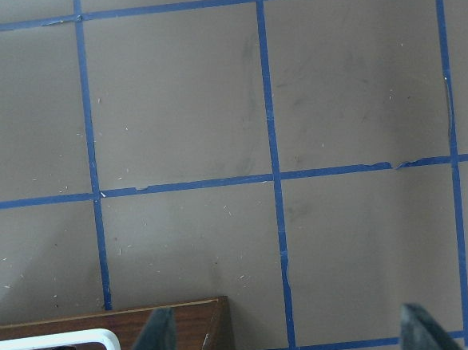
**how far is the white handle off the gripper line vertically in the hand cam**
Down 0.105 metres.

**For the white handle, what's the left/right correction for the gripper?**
Left 0.158 metres.

**The white handle — depth?**
About 0.343 metres.

